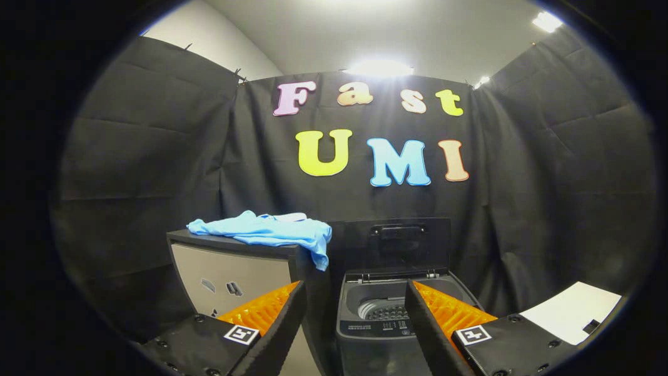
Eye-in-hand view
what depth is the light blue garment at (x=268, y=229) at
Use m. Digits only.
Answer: 0.413
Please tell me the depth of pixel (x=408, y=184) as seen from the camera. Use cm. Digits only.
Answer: 104.4
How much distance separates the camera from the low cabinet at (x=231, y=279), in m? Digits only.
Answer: 0.359
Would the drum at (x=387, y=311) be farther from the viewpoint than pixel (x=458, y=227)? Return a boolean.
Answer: false
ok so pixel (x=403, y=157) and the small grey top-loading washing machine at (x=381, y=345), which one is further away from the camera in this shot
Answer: pixel (x=403, y=157)
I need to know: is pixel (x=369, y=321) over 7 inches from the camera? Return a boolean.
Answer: true
